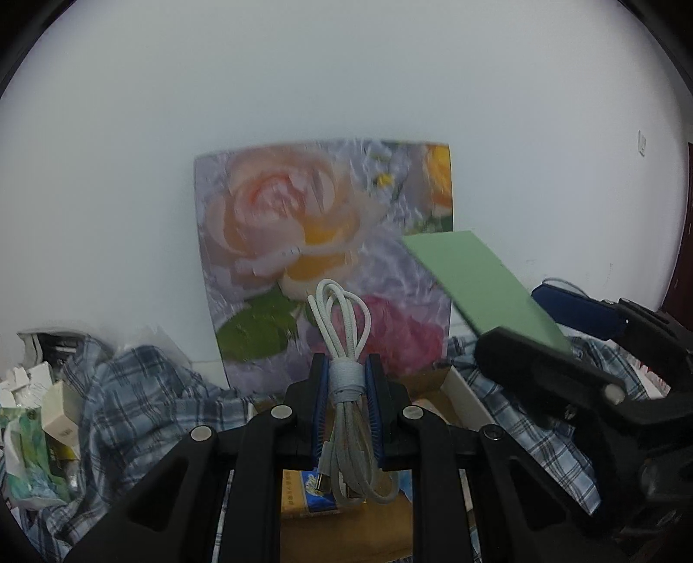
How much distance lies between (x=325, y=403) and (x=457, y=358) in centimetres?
29.6

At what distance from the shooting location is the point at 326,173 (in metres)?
0.262

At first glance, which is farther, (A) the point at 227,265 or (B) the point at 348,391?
(A) the point at 227,265

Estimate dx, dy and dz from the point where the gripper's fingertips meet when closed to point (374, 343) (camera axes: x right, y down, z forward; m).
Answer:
(0.035, 0.028, 0.191)

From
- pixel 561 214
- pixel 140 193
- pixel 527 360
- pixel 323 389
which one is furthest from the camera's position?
pixel 561 214

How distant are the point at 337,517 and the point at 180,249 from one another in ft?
1.122

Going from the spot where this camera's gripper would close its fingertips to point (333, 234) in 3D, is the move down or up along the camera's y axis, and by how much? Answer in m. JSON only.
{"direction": "up", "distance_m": 0.096}

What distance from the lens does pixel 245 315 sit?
0.288m

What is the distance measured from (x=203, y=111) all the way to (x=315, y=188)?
0.543 feet

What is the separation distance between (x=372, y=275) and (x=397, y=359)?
117 millimetres

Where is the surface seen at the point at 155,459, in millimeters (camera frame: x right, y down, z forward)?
(-211, 185, 192)

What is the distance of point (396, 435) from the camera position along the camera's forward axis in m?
0.072

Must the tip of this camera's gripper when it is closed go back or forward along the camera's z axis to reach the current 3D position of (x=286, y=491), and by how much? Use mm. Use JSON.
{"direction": "forward", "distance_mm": 54}

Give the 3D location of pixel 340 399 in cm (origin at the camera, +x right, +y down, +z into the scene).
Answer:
(-0.2, 4.5, 10.6)

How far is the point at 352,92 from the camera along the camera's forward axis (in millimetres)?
242

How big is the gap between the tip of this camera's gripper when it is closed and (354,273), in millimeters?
174

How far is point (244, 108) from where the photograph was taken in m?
0.227

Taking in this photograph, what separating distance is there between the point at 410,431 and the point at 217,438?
0.059 meters

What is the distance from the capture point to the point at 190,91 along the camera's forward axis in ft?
0.648

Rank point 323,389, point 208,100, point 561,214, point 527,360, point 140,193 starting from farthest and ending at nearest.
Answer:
point 561,214 → point 140,193 → point 208,100 → point 323,389 → point 527,360

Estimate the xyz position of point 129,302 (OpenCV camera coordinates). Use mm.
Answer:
(-314, 14, 291)

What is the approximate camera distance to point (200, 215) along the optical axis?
252 mm

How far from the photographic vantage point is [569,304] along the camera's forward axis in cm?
10.5

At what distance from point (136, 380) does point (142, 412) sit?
0.041 metres

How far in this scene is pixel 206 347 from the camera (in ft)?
1.157

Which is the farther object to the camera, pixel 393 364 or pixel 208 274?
pixel 393 364

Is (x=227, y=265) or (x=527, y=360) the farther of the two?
(x=227, y=265)
